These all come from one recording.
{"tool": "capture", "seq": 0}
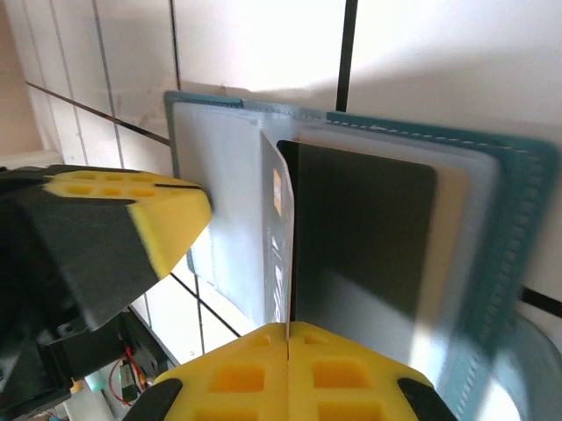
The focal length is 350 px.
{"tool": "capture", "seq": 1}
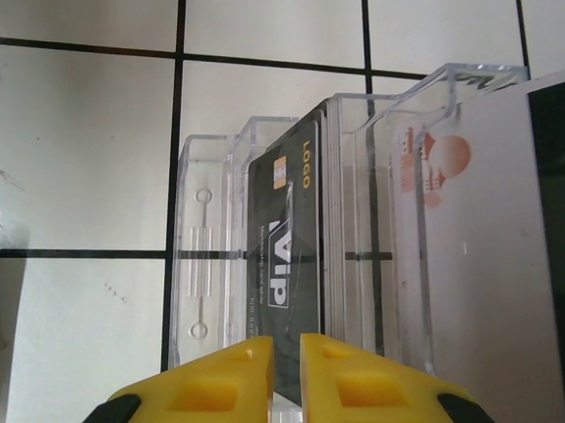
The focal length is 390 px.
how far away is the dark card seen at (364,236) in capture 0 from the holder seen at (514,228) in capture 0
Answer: 1.4 inches.
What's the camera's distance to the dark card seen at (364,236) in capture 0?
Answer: 4.0 inches.
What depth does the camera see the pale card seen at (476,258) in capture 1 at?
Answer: 4.1 inches.
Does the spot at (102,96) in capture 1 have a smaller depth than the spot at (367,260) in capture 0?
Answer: No.
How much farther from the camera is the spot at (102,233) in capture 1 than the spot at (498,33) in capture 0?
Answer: 4.0 inches.
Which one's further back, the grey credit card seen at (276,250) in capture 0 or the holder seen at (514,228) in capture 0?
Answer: The grey credit card.
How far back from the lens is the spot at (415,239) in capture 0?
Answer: 3.5 inches.
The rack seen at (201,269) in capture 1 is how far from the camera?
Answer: 7.0 inches.
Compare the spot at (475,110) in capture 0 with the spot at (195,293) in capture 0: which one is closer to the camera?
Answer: The spot at (475,110) in capture 0.
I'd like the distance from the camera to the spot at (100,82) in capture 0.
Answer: 9.8 inches.
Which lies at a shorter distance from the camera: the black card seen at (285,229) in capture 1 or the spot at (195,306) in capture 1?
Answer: The black card seen at (285,229) in capture 1.
